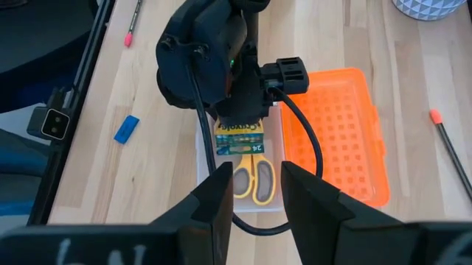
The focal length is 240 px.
[request] For the orange lid, the stationary target, which direction must the scissors be moved horizontally in the image?
[reply] Right.
[request] If the robot picked up the yellow-green crayon box at pixel (x=238, y=138), which horizontal direction would it need to carry it to reach the orange lid?
[reply] Right.
[request] To get to the scissors, does the orange lid need to travel up or down in the frame?
[reply] Down.
[request] Does a 50 centimeters forward stroke of the gripper leave the fingertips short of the scissors?
[reply] Nope.
